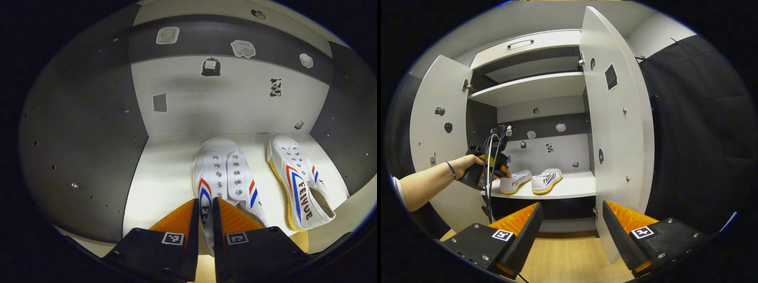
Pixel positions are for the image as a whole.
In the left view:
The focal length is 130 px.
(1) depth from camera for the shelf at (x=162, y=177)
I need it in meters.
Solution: 0.226 m or so.
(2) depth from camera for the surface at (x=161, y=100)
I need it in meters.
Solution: 0.267 m or so.
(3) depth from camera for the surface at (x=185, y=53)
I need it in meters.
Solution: 0.189 m or so.
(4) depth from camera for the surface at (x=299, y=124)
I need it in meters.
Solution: 0.293 m or so.
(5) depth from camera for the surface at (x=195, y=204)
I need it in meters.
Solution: 0.126 m or so.
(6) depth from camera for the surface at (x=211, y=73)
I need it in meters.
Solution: 0.219 m or so.
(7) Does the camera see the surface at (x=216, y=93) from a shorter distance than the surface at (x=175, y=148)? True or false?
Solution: true
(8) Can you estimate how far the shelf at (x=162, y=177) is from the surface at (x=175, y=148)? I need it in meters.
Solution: Looks like 0.091 m.
